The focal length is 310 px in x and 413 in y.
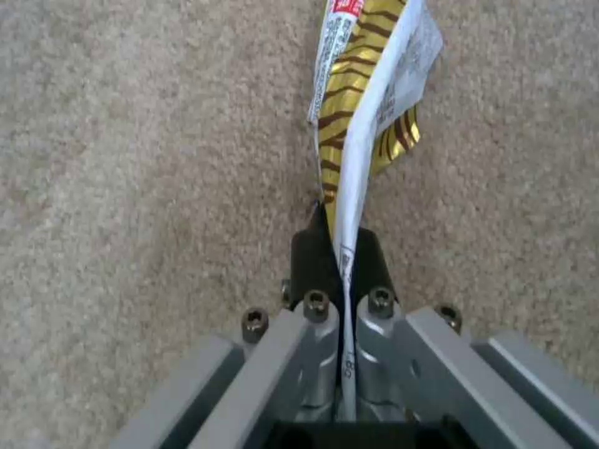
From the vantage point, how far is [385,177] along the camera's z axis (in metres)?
0.136

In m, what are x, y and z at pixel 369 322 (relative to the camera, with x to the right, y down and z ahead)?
(0.021, 0.022, 0.091)

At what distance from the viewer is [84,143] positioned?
139 millimetres

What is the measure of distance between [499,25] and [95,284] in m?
0.207

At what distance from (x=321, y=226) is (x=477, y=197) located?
7.2cm

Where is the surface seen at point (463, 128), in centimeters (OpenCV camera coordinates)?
(7.5, -3.3, 14.0)

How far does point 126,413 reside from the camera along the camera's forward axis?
119mm

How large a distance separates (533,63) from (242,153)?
5.59 inches

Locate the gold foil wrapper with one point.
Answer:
(362,112)

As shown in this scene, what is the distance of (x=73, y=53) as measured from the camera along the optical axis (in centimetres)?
14.7

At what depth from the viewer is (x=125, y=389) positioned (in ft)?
0.396

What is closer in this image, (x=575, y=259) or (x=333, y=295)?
(x=333, y=295)

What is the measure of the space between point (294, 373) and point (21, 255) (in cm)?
13.1

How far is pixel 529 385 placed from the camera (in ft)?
0.218

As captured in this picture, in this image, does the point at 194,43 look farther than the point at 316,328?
Yes

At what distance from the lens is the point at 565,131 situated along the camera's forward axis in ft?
0.457

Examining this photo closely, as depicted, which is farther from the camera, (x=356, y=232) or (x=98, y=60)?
(x=98, y=60)

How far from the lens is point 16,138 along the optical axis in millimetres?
140
